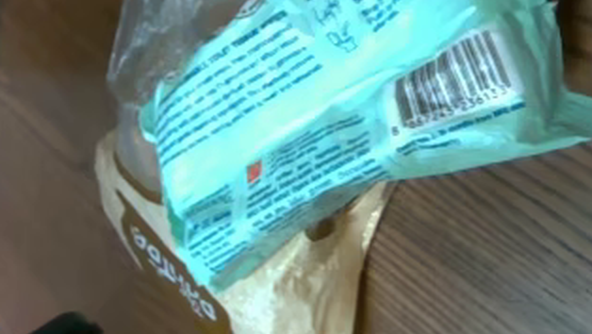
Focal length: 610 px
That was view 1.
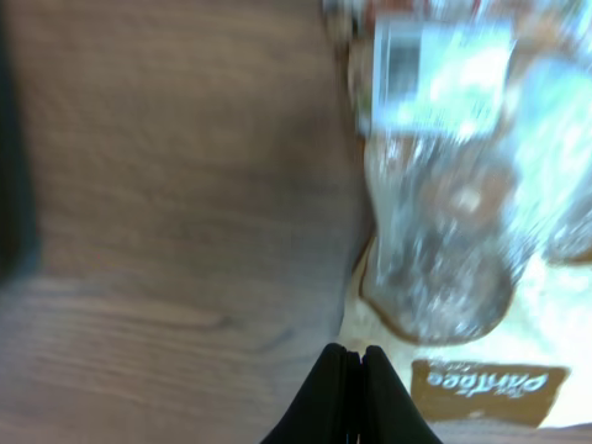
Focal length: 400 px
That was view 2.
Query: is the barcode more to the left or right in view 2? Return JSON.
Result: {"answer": "right"}
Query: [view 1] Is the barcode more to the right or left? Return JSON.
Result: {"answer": "right"}
